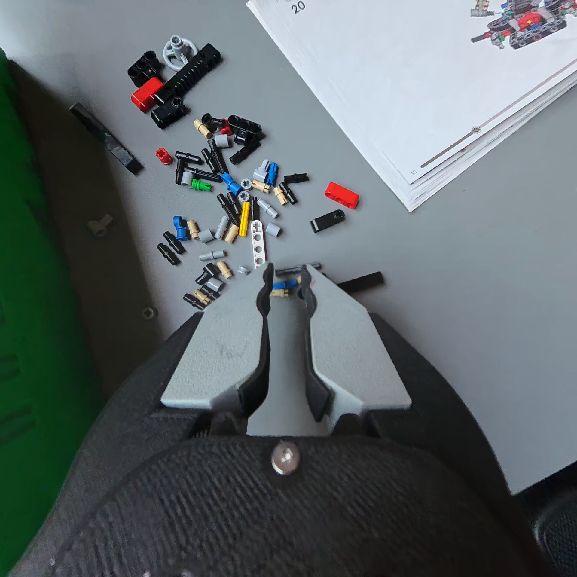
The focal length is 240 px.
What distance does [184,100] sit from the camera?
6.62 inches

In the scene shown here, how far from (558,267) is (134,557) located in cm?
27.3

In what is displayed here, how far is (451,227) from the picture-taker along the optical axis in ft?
0.580

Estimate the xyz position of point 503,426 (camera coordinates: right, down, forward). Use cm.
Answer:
(15.2, 9.8, 17.2)

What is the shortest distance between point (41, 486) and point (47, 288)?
94 millimetres

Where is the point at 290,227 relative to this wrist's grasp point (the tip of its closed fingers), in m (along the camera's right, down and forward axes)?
(0.002, -0.028, 0.017)

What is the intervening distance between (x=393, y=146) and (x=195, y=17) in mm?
167

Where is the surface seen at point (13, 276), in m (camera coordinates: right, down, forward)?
(-0.132, -0.006, 0.116)

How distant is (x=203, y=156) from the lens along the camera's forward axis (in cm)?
16.4

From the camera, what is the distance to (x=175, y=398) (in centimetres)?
6.4

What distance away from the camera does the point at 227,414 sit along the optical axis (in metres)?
0.060

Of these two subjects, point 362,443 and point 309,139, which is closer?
point 362,443

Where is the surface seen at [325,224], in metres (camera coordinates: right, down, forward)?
(0.025, -0.044, 0.164)

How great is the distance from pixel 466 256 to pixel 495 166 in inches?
2.84

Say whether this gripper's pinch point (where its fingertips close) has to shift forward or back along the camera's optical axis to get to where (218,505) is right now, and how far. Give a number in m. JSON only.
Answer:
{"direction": "back", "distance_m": 0.109}

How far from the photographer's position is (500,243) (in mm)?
178

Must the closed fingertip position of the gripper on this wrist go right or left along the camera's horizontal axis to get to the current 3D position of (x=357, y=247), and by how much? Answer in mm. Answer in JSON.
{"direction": "right", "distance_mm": 49}

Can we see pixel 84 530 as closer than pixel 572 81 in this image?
Yes

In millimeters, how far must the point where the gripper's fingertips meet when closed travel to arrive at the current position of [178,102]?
133

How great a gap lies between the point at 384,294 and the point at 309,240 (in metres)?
0.065

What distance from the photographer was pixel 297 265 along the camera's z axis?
0.166 m

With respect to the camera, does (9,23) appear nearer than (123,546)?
No

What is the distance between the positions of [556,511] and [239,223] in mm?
329

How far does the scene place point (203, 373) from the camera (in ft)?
0.234

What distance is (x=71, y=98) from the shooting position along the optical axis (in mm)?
163
